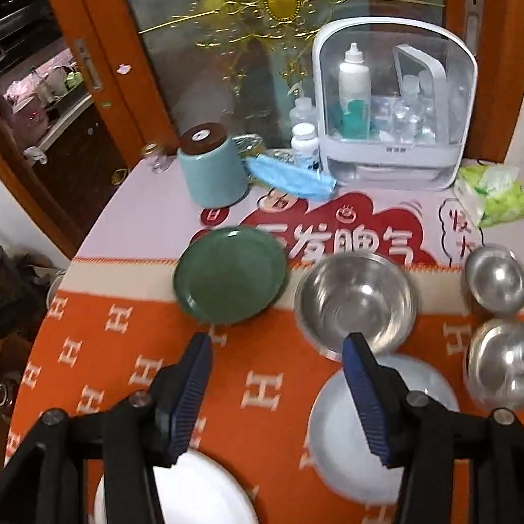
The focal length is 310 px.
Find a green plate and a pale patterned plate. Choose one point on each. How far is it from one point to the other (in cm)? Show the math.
Green plate: at (229, 281), depth ≈ 46.6 cm
Pale patterned plate: at (342, 438), depth ≈ 30.8 cm
Difference across the image ≈ 22.8 cm
Depth difference = 46.6 − 30.8 = 15.8 cm
Straight-line distance = √(difference across the image² + depth difference²) = √(22.8² + 15.8²) = 27.7 cm
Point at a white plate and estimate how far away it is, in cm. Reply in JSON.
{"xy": [179, 511], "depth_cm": 26.6}
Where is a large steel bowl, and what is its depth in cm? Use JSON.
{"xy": [354, 301], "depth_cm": 41.7}
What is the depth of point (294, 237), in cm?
50.4
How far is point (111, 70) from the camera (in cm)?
56.1
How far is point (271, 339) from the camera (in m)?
0.405
